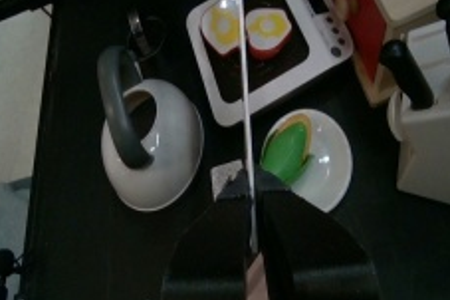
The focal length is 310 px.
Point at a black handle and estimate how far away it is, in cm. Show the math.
Location: (395, 54)
Opposite edges: (386, 43), (428, 106)
Size in the image = √((428 − 386)² + (106 − 43)²) = 76 px
Actual size ≈ 5.9 cm
Distance from the camera = focal length × actual size ÷ size in the image = 310 × 5.9 ÷ 76 = 24.1 cm
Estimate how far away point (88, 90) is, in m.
0.496
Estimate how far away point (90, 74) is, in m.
0.508
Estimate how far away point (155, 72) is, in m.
0.478
